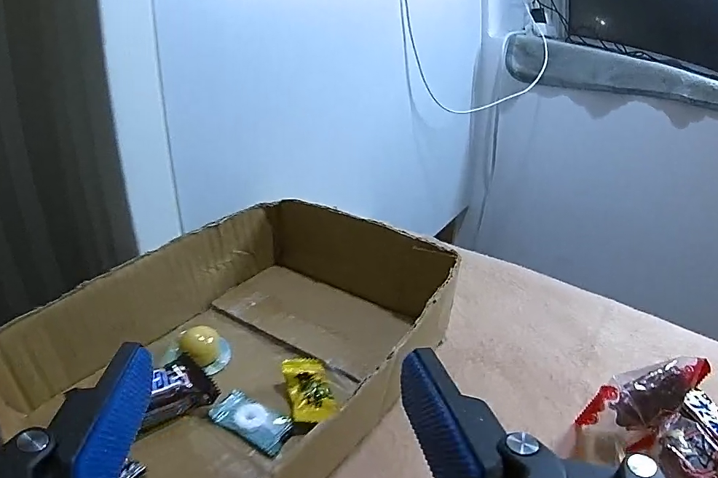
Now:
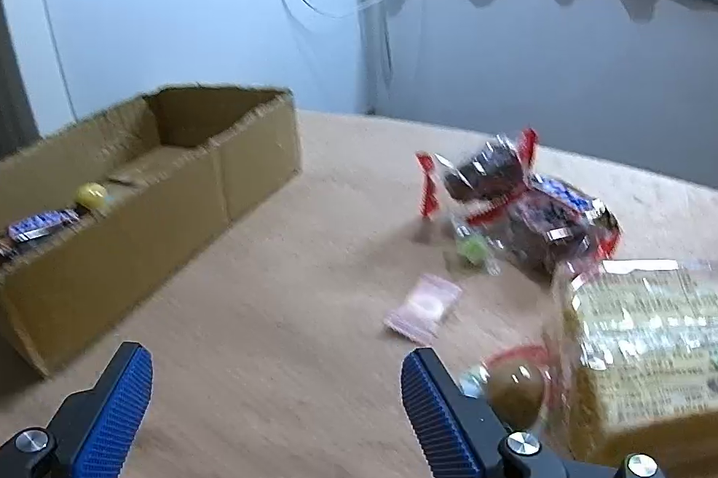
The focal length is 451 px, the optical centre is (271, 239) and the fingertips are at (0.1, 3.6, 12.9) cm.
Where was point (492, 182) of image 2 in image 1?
[659, 411]
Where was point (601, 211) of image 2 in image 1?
out of view
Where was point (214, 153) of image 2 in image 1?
[392, 361]
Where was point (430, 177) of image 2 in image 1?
[604, 400]
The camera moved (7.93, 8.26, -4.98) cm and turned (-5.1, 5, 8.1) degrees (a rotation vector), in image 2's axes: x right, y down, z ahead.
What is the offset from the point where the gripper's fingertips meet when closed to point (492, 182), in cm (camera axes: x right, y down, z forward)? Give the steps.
Same point in image 1: (659, 411)
Lens distortion: too large to triangulate
Estimated depth ≈ 23.7 cm
Right of the camera ≈ 12.8 cm
Down from the camera ≈ -3.3 cm
Offset = (right, down, depth) - fingertips = (12.8, -3.3, 23.7) - (0.1, 3.6, 12.9) = (12.7, -6.9, 10.8) cm
If I closed now, would that point be between the fingertips? no
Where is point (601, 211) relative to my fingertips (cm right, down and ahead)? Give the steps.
Same point in image 1: out of view, so can't triangulate
Estimated depth ≈ 21.9 cm
Right of the camera ≈ 20.0 cm
Down from the camera ≈ -1.7 cm
Offset = (right, down, depth) - fingertips = (20.0, -1.7, 21.9) - (0.1, 3.6, 12.9) = (19.9, -5.3, 9.0) cm
If I closed now, would that point be between the fingertips? no
